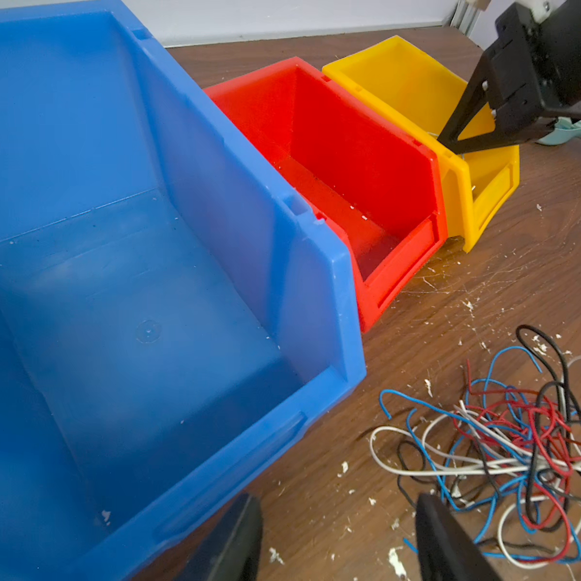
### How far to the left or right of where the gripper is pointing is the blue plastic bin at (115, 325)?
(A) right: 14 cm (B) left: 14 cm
(B)

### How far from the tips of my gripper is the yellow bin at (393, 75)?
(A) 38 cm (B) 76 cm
(A)

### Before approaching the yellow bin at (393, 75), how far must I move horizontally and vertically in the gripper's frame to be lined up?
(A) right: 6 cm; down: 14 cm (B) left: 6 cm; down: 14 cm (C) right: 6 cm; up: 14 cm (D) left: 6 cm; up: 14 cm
(C)

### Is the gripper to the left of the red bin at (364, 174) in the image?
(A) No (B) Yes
(B)

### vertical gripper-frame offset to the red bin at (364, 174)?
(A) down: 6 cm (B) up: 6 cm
(B)

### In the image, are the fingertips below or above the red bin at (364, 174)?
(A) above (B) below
(B)

